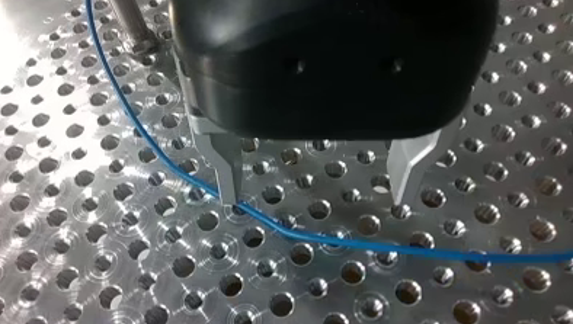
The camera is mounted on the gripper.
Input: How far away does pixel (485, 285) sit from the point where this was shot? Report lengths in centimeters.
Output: 15.5 centimeters.
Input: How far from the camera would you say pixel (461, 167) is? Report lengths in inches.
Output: 7.1 inches.
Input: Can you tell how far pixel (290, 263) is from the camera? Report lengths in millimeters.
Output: 165 millimeters.
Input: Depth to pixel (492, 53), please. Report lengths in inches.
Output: 8.4 inches.
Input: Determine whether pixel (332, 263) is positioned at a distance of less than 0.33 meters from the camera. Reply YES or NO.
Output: YES.
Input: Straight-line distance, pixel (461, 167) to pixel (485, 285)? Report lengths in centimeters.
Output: 4.9 centimeters.
